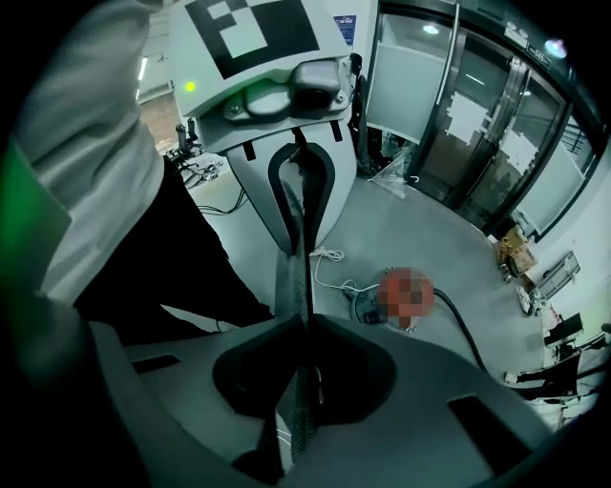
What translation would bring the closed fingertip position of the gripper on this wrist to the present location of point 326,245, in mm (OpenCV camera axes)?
(171, -42, 1095)

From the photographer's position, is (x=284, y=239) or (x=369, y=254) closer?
(x=284, y=239)

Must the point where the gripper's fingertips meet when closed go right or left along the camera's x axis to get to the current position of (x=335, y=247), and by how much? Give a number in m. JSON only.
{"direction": "right", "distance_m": 0.243}

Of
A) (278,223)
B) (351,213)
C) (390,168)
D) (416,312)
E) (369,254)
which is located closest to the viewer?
(278,223)

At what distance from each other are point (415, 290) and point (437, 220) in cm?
167.5

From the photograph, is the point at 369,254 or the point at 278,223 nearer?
the point at 278,223

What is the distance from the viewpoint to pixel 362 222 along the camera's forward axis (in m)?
1.390

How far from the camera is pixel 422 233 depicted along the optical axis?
1.341 meters

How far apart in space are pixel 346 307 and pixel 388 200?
57.07 inches

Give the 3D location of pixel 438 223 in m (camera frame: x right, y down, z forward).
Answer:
(1.677, -0.264, 1.457)

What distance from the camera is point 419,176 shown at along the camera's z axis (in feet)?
5.820

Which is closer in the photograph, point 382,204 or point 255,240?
point 255,240

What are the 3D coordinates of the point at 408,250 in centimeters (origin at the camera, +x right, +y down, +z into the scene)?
(94.7, 5.8, 119.6)

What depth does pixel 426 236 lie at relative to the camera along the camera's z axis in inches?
51.56

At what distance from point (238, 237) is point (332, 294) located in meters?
0.975

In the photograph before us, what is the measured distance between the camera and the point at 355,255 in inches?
45.34

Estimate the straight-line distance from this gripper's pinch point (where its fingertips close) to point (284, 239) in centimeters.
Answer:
6.1

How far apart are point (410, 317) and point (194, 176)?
13.129 feet

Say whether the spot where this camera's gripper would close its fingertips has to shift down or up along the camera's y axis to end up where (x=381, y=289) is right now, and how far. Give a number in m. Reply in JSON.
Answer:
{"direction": "down", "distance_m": 0.137}

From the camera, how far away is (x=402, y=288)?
51.2cm

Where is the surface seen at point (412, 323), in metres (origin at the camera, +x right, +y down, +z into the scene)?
(0.442, 0.334, 0.479)

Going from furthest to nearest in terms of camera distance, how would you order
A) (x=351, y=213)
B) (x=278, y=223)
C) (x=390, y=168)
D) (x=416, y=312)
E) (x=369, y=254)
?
(x=390, y=168) > (x=351, y=213) > (x=369, y=254) > (x=416, y=312) > (x=278, y=223)

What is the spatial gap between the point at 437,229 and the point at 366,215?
96.4 cm

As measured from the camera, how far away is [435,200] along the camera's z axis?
1.782 m

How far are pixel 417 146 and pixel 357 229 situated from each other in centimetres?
166.8

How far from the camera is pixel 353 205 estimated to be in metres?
1.553

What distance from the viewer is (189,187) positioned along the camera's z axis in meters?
2.281
